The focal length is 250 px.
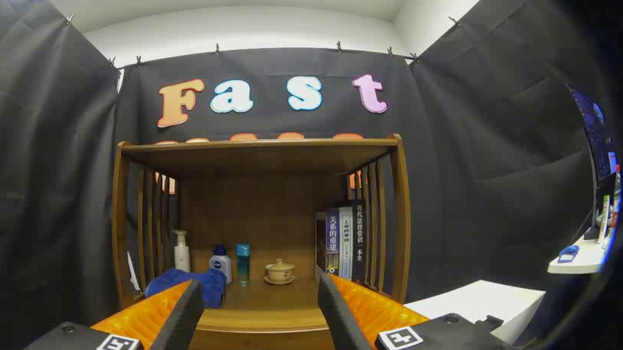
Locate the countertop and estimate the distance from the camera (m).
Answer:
[262, 312], 0.486 m

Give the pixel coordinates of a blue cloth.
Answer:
(212, 290)

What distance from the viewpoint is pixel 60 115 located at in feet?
2.119

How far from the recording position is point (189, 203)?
74.2 centimetres

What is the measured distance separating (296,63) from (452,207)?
1215 mm

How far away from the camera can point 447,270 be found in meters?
1.123

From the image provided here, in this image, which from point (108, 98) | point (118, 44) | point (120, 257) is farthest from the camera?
point (118, 44)

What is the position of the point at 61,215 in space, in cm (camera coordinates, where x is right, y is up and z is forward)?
(-106.6, -21.5, 63.3)

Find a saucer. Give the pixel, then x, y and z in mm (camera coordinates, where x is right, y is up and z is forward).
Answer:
[279, 280], at (-81, -359, 663)

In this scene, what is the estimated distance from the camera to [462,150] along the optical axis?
3.864ft

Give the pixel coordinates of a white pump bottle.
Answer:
(182, 251)

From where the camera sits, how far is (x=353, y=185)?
0.786m

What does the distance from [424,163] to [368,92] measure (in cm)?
51.1

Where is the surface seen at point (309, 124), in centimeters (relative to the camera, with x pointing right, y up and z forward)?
(-0.1, 26.7, 111.9)

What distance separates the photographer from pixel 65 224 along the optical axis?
25.42 inches

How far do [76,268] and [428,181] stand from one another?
1818mm

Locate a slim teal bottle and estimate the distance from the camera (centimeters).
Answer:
[243,264], 67.1 centimeters

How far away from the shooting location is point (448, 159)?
4.096 feet

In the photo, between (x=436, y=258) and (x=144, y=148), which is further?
(x=436, y=258)

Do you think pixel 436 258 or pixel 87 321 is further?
pixel 436 258

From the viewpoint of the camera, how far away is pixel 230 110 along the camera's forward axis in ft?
3.596

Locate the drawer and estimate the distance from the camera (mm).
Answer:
(260,347), 367 mm

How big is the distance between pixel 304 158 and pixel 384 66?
108.8 cm
